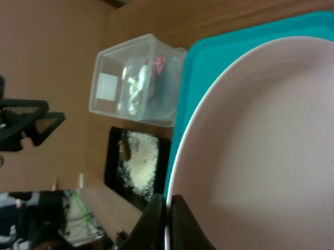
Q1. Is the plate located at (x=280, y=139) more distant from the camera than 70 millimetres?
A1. Yes

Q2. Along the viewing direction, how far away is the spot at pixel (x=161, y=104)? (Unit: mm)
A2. 567 millimetres

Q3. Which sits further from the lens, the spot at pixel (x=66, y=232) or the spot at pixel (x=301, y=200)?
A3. The spot at pixel (x=66, y=232)

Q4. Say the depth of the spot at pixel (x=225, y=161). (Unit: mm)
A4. 124 millimetres

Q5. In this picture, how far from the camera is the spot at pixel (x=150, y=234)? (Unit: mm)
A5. 62 millimetres

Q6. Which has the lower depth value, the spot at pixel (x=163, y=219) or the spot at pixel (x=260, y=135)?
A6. The spot at pixel (x=163, y=219)

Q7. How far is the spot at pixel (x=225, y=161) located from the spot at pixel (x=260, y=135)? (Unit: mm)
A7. 25 millimetres

